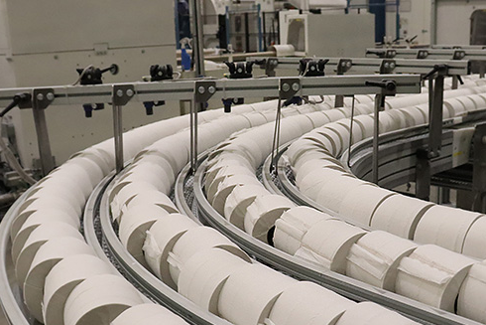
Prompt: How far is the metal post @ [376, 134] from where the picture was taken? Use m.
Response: approx. 2.777 m

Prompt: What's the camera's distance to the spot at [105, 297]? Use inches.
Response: approx. 66.8 in

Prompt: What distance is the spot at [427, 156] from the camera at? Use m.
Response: approx. 3.192 m

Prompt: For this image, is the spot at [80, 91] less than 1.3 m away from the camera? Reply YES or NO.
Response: NO

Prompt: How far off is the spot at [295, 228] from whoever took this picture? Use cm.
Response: approx. 204.5 cm

